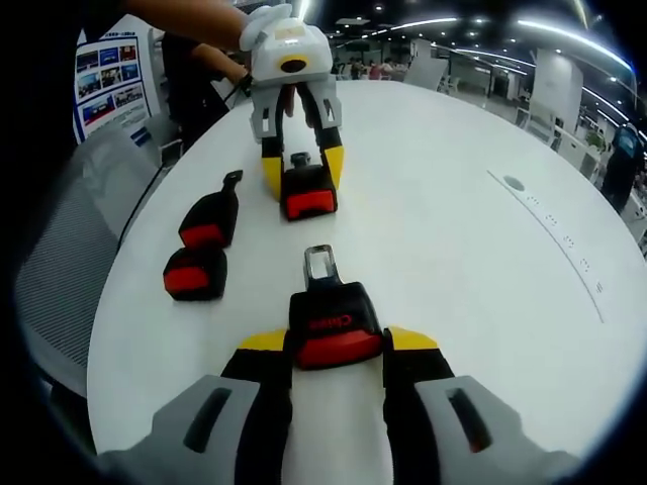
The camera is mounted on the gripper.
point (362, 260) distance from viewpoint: 6.5 in.
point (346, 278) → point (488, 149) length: 16.6 in.
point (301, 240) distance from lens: 7.3 in.
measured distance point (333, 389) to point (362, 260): 3.9 in.
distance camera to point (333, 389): 4.0 in.
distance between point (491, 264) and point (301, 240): 6.8 in.
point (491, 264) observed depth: 5.8 in.
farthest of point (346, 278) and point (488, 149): Point (488, 149).
